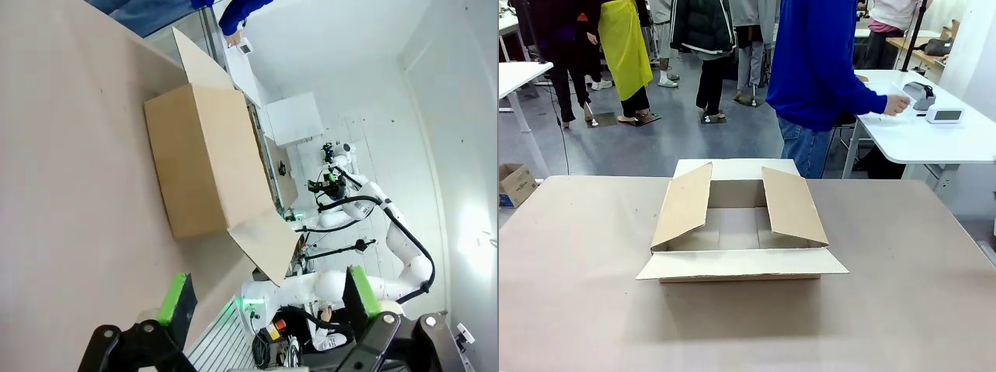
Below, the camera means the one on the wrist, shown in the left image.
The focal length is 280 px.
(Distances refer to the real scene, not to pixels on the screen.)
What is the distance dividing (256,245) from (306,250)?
7.434 ft

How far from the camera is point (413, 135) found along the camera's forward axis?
120.75 inches

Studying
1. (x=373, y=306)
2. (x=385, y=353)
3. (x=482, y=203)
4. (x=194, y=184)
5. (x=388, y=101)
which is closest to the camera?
(x=385, y=353)

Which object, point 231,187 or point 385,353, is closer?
point 385,353

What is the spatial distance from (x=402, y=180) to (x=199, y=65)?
3.336m

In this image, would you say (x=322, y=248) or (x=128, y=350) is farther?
(x=322, y=248)

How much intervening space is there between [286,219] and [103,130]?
1.973m

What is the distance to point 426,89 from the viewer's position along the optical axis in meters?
2.621

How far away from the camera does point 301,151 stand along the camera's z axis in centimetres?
341.4

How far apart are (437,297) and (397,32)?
11.119ft

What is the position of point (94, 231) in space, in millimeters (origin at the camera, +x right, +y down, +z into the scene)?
(-184, 49, 300)

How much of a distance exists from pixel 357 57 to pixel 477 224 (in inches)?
89.53

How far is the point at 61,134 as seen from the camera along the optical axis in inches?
10.91

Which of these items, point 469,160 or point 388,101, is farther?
point 388,101

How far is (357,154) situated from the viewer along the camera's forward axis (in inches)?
130.36

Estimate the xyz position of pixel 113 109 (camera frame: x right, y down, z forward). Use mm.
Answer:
(-205, -123, 383)

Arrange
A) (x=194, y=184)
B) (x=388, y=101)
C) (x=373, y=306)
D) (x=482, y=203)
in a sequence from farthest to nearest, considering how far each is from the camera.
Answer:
(x=388, y=101) > (x=482, y=203) > (x=194, y=184) > (x=373, y=306)

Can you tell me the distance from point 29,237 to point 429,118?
3.582 meters

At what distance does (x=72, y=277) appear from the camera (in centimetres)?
25.0

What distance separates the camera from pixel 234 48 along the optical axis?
1.338 metres

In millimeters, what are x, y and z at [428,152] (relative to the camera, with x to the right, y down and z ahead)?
(2249, -475, 3012)

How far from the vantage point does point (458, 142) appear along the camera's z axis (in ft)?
7.445

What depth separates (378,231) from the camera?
3.381 metres
